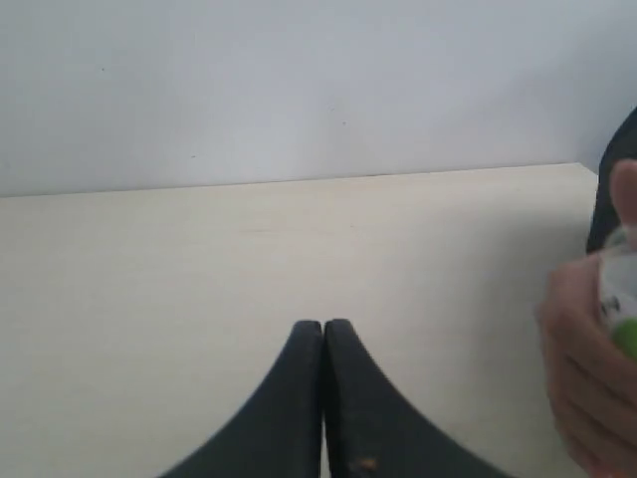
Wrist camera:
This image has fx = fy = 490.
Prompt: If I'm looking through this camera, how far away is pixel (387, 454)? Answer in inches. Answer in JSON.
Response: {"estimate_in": 2.6}

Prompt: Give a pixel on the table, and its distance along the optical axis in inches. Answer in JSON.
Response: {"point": [200, 259], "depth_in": 20.0}

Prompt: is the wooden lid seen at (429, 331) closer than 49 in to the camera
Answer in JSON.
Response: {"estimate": null}

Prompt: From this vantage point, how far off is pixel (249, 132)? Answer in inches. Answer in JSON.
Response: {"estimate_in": 26.0}

